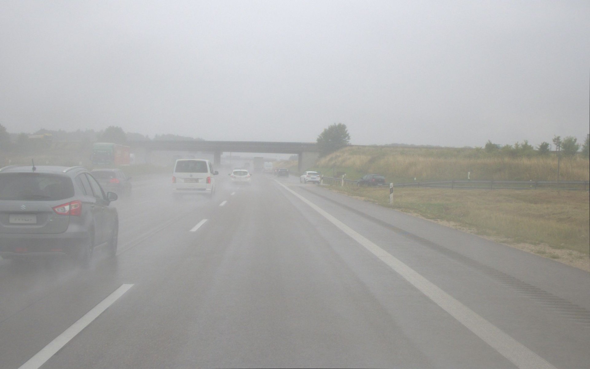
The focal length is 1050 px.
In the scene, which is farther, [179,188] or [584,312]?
[179,188]

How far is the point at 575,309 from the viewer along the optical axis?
11.5 m

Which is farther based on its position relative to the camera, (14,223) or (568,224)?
(568,224)

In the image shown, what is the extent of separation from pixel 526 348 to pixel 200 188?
39.1 m

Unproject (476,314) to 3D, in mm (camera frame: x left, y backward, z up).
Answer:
(-1924, -11035, -1392)

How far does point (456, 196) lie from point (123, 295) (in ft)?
145

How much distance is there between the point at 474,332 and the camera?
9.67 meters

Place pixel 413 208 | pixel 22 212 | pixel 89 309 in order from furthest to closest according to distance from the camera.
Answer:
1. pixel 413 208
2. pixel 22 212
3. pixel 89 309

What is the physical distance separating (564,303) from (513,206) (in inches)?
1234

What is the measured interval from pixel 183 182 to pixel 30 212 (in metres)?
34.2

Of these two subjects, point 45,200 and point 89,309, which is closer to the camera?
point 89,309

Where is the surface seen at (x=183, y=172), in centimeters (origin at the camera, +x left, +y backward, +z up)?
(495, -4764, 38)

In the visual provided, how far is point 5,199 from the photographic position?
44.1ft

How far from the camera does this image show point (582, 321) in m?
10.5

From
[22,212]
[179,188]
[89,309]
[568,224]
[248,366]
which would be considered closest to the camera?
[248,366]

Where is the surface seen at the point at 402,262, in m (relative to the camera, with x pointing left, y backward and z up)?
(-1.77, -17.01, -1.30)

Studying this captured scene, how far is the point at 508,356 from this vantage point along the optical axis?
8.62 meters

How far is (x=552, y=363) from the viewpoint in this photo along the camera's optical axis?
325 inches

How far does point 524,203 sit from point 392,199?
18.7 feet

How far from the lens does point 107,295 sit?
39.7 ft

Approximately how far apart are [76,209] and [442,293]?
4.77m

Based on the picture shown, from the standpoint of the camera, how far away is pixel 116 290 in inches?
520

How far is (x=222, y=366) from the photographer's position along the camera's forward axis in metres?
8.06
